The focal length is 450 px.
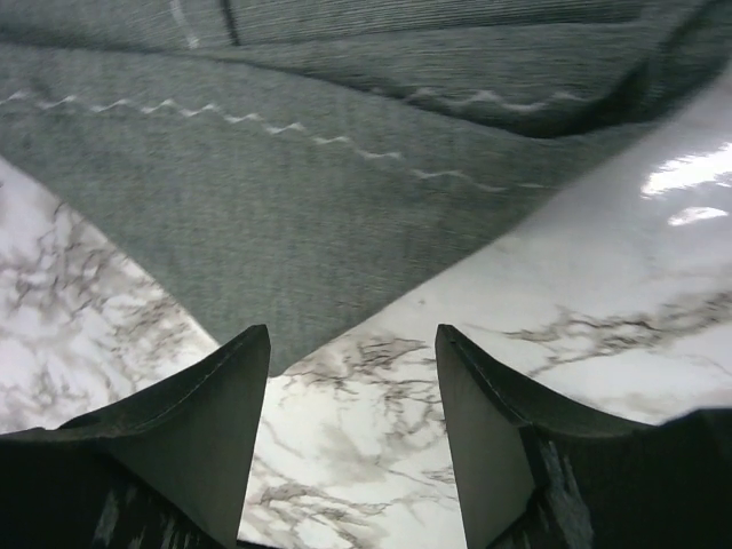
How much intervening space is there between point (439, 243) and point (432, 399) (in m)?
0.093

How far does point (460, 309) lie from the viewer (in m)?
0.200

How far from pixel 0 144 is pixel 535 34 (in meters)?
0.246

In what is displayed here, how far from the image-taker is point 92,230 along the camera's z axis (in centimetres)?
28.7

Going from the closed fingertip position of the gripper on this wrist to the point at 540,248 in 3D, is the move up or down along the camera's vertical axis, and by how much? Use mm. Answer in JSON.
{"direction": "up", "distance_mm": 30}

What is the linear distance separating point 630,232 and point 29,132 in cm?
26.8

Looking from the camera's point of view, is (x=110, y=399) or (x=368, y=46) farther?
(x=110, y=399)

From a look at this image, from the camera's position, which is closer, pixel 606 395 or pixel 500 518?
pixel 500 518

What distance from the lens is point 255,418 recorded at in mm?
131

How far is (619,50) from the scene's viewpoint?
11.9cm

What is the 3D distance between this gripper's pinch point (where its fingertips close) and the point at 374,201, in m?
0.065

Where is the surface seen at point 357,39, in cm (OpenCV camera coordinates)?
(-0.4, -8.4, 15.8)

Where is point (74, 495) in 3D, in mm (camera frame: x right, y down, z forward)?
(-36, 27, 55)

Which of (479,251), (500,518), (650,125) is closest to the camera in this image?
(500,518)

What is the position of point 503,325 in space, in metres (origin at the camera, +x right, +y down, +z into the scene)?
(0.058, 0.021, 0.195)

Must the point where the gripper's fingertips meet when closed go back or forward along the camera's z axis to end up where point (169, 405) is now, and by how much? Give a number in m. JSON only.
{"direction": "back", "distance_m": 0.066}

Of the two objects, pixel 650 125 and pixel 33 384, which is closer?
pixel 650 125

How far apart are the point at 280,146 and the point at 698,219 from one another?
158 mm

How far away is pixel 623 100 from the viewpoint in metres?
0.127

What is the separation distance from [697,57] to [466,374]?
0.107 meters

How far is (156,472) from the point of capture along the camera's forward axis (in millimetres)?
71

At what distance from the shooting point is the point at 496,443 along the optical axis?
79mm

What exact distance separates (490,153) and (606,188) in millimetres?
40

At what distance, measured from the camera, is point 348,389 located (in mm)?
260

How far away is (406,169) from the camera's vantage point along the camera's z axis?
0.176 meters

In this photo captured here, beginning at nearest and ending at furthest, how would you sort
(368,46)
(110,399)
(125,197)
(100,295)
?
(368,46), (125,197), (100,295), (110,399)

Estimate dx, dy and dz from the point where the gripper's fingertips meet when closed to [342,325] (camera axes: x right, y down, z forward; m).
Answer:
(-0.008, 0.005, 0.082)
